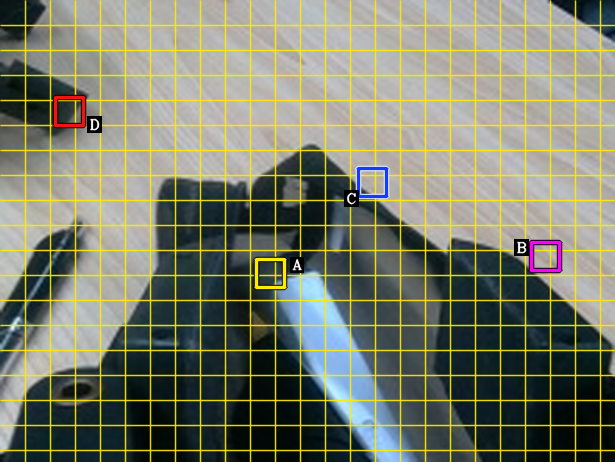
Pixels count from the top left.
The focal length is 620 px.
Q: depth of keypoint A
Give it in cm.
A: 23.7 centimetres
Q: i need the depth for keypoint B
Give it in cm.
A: 29.0 centimetres
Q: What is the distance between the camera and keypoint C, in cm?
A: 30.6 centimetres
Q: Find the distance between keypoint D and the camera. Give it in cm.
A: 28.5 centimetres
